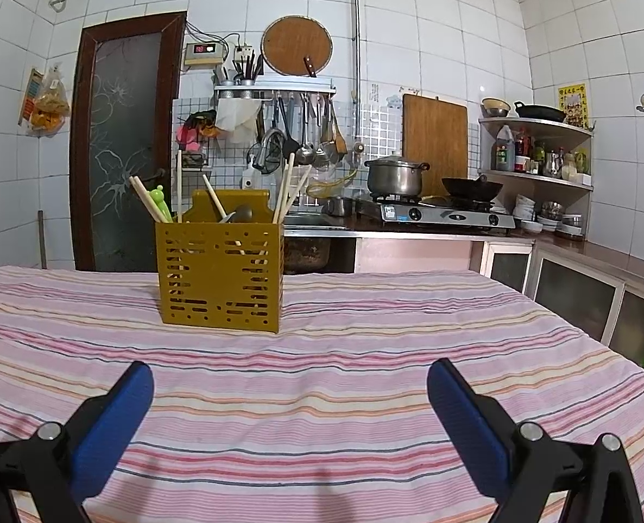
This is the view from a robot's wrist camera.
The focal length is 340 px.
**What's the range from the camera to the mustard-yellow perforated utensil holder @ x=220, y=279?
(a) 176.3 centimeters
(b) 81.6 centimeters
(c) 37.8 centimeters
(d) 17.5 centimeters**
c

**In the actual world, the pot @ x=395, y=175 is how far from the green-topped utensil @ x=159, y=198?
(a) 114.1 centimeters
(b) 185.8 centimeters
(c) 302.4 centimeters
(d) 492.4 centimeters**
a

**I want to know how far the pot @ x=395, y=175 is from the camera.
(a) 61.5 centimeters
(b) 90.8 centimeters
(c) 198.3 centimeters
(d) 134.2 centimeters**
d

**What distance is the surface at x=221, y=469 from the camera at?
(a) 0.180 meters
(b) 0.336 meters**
a

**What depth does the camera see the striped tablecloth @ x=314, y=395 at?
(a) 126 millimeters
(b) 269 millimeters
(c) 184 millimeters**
b

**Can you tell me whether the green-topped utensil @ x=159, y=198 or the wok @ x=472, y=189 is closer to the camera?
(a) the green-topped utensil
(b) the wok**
a

